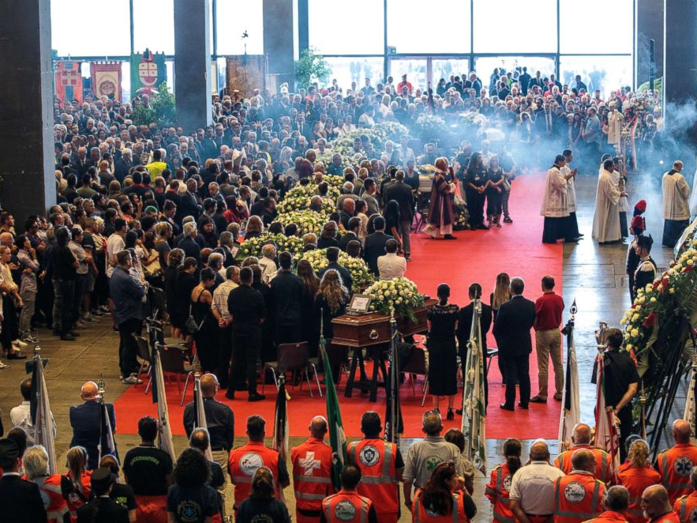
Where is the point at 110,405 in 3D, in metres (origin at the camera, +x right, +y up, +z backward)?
(-2.00, -1.21, -10.09)

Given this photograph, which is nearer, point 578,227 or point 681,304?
point 681,304

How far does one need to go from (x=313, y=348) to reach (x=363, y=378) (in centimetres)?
76

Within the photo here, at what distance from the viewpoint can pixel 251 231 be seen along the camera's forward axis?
16.2m

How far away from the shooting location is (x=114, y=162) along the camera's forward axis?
23.5 metres

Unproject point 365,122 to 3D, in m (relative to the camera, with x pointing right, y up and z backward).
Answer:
(0.42, 3.56, -30.56)

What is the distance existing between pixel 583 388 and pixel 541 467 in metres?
5.83

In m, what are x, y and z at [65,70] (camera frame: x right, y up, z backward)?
(-8.54, 5.75, -36.17)

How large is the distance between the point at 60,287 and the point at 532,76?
29.7 m

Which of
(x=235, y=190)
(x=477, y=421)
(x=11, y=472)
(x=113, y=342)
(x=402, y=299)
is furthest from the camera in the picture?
(x=235, y=190)

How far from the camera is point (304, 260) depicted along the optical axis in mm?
14148

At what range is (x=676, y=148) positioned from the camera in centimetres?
3026

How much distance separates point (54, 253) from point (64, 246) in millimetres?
171

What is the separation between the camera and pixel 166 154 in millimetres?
26144

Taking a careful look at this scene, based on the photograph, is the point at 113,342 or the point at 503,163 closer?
the point at 113,342

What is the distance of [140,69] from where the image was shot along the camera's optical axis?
3395 cm

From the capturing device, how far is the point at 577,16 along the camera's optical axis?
42497mm

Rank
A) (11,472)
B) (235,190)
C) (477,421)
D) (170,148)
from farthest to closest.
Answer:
(170,148), (235,190), (477,421), (11,472)

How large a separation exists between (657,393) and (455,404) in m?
2.44

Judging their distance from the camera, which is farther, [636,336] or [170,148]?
[170,148]

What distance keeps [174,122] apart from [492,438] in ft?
65.6

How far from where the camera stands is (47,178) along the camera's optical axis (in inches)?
749

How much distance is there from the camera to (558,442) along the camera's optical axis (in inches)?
431
